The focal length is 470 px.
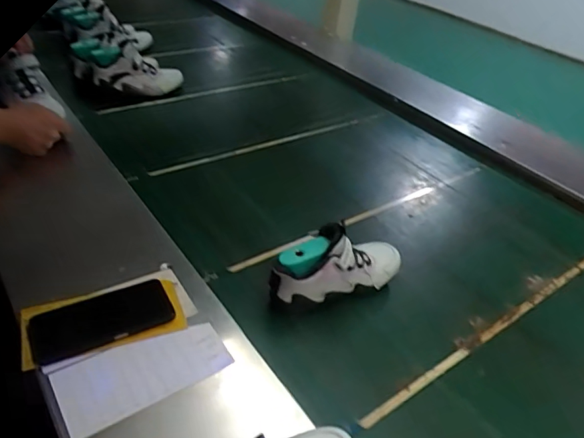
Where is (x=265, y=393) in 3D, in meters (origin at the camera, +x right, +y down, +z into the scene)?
(-0.031, 0.204, 0.555)

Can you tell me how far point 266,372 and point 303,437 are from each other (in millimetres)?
110

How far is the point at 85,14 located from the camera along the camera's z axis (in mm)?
1276

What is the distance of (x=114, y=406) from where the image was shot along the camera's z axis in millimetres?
534

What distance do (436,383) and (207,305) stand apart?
327 millimetres

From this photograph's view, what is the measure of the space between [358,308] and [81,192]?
0.56 metres

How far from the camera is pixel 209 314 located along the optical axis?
2.114 ft

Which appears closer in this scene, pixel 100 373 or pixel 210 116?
pixel 100 373

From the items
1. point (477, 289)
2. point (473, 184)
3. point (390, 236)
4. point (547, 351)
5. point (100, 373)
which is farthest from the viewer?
point (473, 184)

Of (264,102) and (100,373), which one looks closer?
(100,373)

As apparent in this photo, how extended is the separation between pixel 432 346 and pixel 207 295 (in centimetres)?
32.6

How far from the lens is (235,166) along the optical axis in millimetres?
1027

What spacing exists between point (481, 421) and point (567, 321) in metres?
0.26

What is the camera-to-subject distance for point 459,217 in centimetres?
95.5

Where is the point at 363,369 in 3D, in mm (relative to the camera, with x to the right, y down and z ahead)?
(94, 198, 623)

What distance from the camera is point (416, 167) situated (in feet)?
3.51

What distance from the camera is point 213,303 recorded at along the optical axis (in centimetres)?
66.6

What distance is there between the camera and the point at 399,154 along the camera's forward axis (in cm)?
112.6

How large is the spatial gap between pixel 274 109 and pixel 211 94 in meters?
0.18

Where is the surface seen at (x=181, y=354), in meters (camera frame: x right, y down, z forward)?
(-0.137, 0.168, 0.588)

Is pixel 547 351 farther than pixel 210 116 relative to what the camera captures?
No

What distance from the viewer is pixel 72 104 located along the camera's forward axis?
1.12 meters

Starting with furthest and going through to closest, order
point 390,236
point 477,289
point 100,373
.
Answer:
point 390,236
point 477,289
point 100,373
